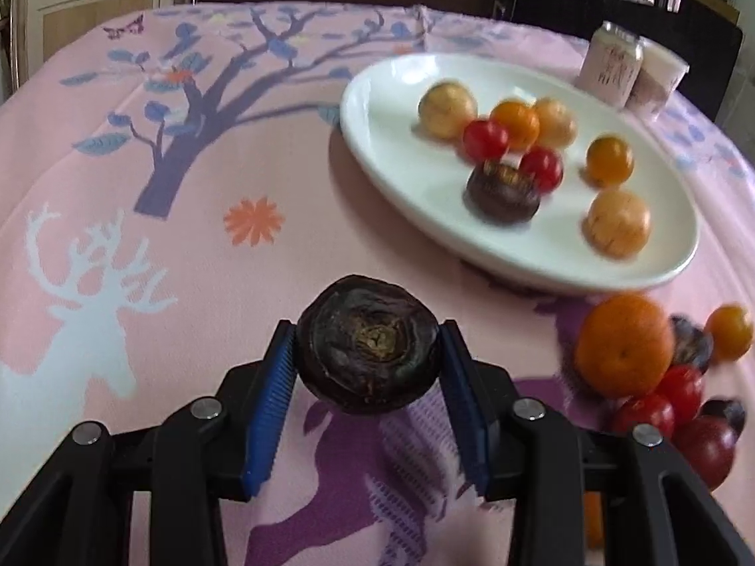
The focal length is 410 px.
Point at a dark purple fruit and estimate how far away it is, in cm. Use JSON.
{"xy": [694, 346], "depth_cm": 15.5}
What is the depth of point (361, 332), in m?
0.11
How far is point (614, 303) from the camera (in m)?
0.15
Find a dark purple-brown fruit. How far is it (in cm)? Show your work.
Position in the image: (366, 355)
Edge pixels: (297, 343), (436, 346)
Size in the image = sqrt((436 - 297)^2 + (346 - 343)^2) = 139 px
Real size ≈ 3.8 cm
Distance = focal length * real size / size in the image = 410 * 3.8 / 139 = 11.2 cm
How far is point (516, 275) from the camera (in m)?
0.17
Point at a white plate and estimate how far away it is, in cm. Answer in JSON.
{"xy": [421, 176], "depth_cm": 24.0}
